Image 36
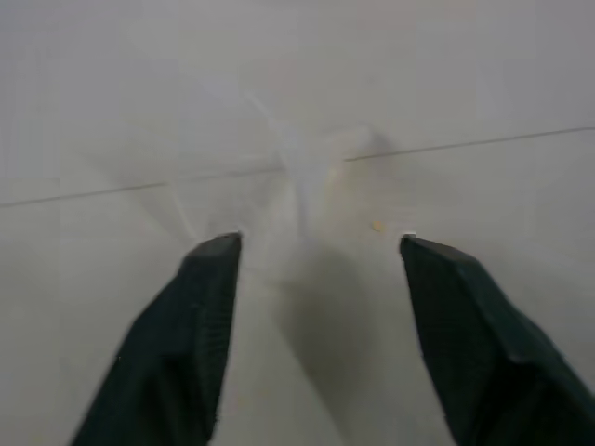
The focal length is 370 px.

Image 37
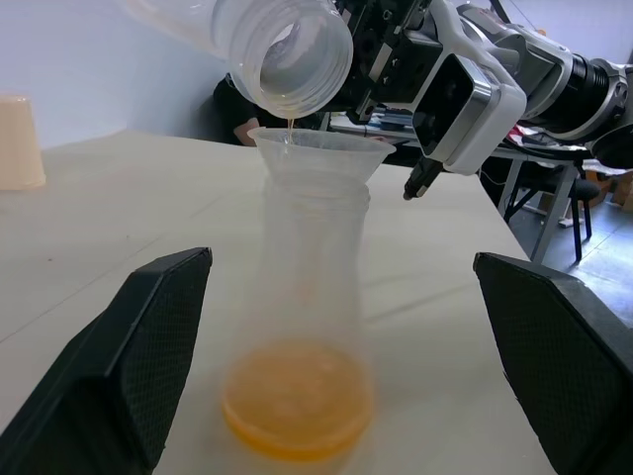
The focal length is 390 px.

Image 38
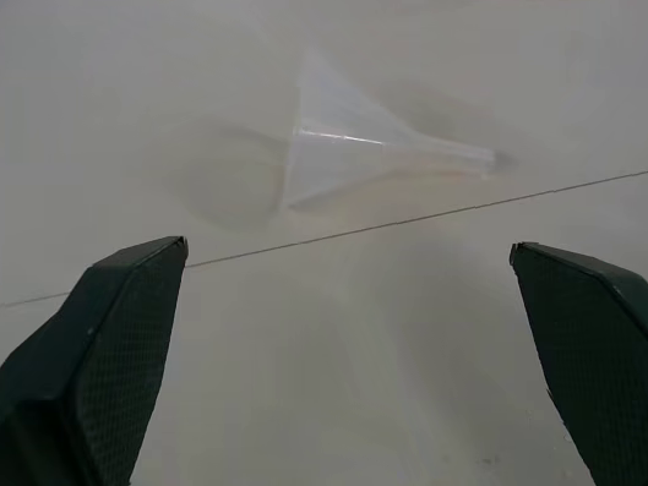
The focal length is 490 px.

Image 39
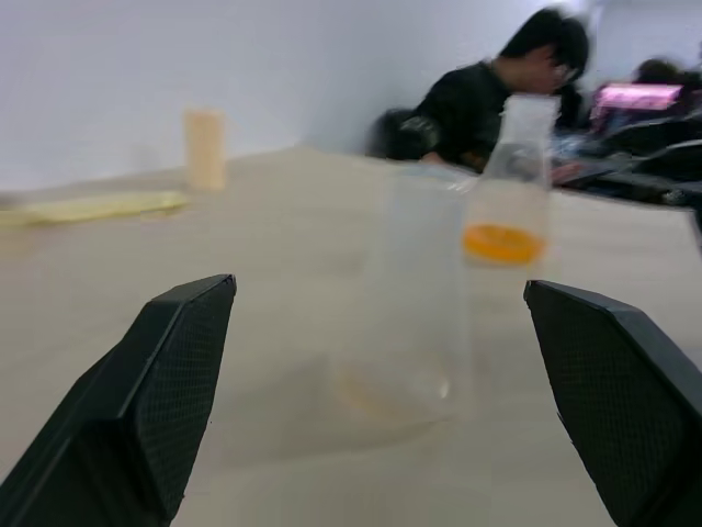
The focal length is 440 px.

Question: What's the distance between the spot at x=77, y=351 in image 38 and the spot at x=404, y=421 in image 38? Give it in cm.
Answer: 8.7 centimeters

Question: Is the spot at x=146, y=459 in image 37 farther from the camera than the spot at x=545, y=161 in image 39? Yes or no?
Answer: no

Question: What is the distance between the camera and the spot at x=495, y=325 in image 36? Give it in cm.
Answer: 6.2 centimeters

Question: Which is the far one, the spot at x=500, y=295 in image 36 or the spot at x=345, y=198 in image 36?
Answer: the spot at x=345, y=198 in image 36

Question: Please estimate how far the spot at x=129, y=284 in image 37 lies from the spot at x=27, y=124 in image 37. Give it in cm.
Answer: 54.9 centimeters

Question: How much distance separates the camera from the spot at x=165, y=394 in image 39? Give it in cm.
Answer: 6.5 centimeters

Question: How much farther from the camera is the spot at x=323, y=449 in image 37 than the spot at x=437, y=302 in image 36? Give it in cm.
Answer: 11.2 centimeters

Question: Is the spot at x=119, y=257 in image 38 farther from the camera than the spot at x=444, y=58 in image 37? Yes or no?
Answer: no

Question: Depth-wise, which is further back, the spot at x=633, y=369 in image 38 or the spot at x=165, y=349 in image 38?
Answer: the spot at x=165, y=349 in image 38

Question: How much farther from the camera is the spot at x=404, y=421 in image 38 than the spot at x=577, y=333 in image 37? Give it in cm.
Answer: 5.8 centimeters

